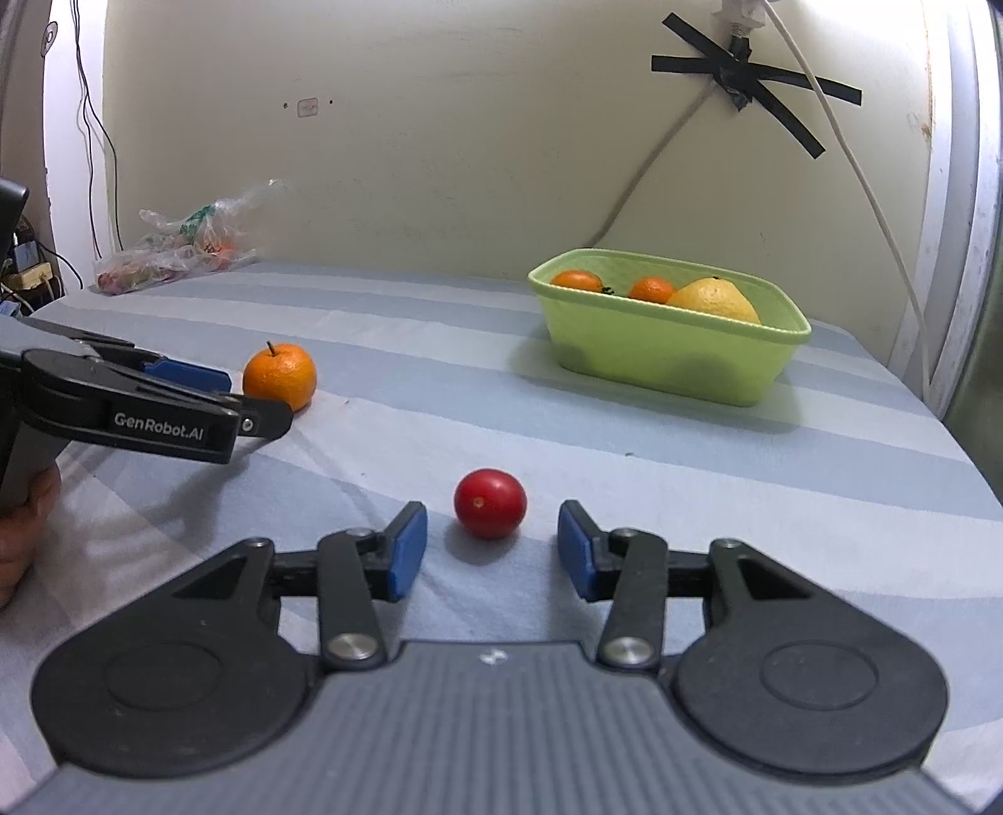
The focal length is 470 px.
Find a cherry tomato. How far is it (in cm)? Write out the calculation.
Location: (489, 499)
Opposite edges: (454, 504), (526, 504)
Apparent span = 526 - 454 = 72 px
Real span ~ 2.5 cm
Distance = focal length * real span / apparent span = 470 * 2.5 / 72 = 16.3 cm
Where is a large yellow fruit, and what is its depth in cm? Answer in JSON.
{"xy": [712, 295], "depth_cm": 24.1}
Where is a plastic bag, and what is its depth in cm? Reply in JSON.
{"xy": [210, 241], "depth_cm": 55.8}
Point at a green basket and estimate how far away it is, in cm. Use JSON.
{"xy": [656, 346], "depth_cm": 24.3}
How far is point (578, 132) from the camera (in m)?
0.42
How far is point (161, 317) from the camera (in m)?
0.39
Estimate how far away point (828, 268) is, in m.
0.40
